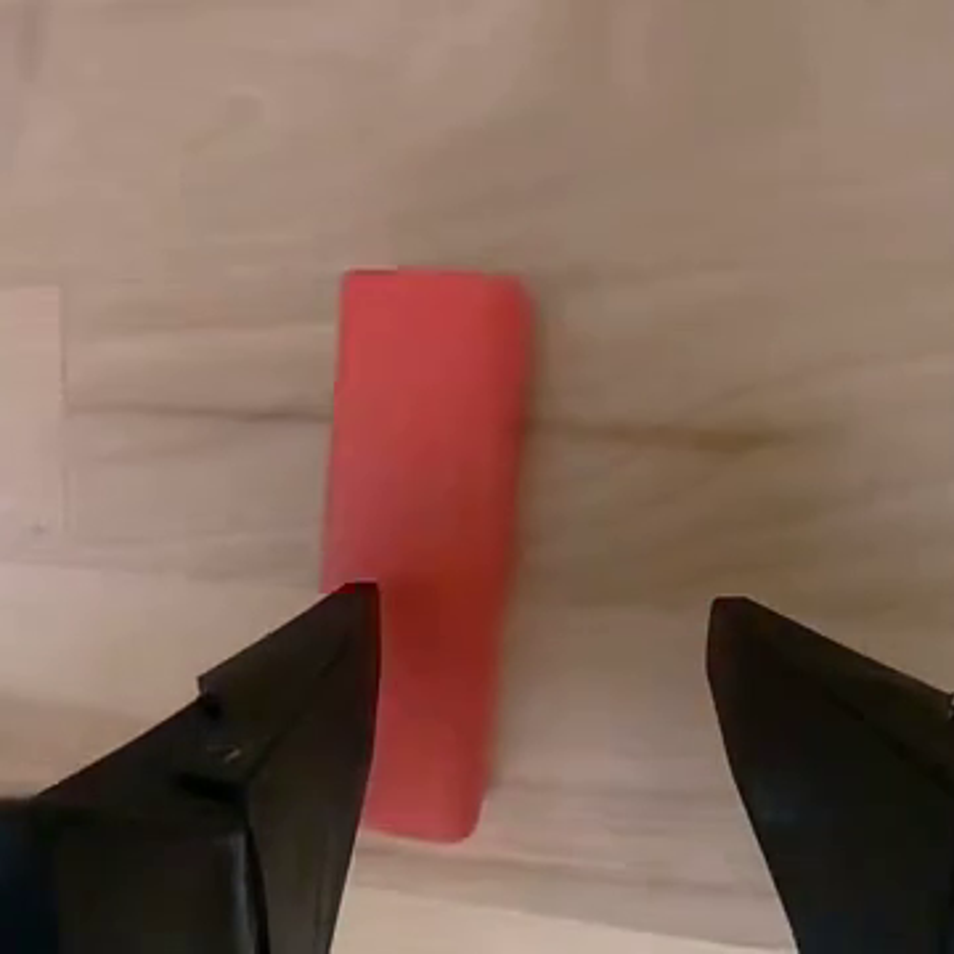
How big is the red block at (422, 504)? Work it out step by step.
Physical span ~ 7.7 cm
Edge pixels: (397, 832), (440, 272)
Span in the image = sqrt((440 - 397)**2 + (832 - 272)**2) = 562 px
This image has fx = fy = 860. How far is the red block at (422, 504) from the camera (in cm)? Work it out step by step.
Depth = focal length * physical span / span in the image = 860 * 7.7 / 562 = 11.8 cm
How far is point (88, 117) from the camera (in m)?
0.14
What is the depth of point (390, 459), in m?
0.12
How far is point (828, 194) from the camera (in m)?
0.11
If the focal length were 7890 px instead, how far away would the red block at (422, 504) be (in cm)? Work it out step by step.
Depth = focal length * physical span / span in the image = 7890 * 7.7 / 562 = 108.1 cm
